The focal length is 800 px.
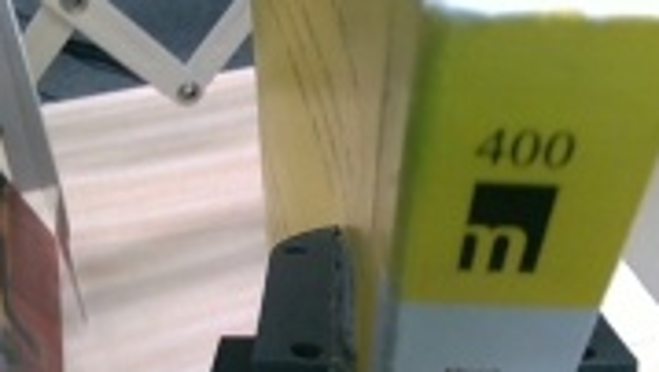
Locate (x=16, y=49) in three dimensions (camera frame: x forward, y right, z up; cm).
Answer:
(26.6, -10.2, 4.4)

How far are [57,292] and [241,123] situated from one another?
0.128m

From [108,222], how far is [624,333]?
219mm

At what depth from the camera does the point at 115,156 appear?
1.218 feet

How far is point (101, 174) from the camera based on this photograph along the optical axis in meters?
0.361

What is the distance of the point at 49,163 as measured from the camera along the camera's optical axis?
0.288 m

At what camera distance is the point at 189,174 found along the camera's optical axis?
1.199 ft

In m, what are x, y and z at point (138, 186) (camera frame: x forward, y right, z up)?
(0.358, -0.085, -0.001)

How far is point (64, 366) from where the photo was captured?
287mm

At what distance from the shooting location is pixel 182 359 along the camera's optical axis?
0.961 ft

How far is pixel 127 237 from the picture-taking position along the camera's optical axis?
336mm

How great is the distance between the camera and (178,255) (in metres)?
0.330

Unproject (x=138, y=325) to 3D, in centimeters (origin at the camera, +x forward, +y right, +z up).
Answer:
(30.3, -7.3, -5.4)

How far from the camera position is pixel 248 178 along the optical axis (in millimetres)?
366

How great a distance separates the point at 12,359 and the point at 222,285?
0.311 feet
